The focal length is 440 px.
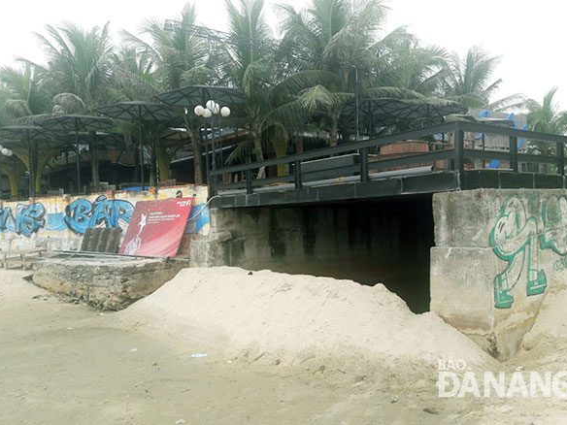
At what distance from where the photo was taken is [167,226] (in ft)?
40.0

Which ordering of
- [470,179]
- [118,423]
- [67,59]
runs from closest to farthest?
[118,423] → [470,179] → [67,59]

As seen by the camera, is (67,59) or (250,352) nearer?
(250,352)

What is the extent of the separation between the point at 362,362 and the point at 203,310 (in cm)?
387

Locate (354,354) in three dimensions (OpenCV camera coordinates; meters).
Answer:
(0.94, 1.87, 5.80)

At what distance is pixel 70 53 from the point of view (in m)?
23.8

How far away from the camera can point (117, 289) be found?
10256 mm

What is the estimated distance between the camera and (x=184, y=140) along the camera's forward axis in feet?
80.4

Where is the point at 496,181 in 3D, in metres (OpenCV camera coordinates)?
(2.93, -0.42, 6.01)

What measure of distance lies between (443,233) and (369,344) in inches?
71.9

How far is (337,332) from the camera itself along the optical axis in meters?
6.26

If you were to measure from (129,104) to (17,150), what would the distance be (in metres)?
14.5

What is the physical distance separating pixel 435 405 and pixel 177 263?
773 cm

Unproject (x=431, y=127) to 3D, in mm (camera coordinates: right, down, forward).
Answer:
(2046, -1173, 6059)

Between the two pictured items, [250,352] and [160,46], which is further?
[160,46]

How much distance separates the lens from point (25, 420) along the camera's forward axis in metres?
5.00

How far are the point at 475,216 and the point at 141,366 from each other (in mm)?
5267

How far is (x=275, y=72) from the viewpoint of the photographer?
18046 mm

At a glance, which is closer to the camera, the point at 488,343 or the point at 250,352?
the point at 488,343

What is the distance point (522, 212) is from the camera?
6208 millimetres

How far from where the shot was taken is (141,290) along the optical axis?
10.4 metres

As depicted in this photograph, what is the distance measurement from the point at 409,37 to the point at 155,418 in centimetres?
1665

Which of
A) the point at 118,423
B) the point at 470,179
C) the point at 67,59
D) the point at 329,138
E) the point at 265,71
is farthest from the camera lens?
the point at 67,59
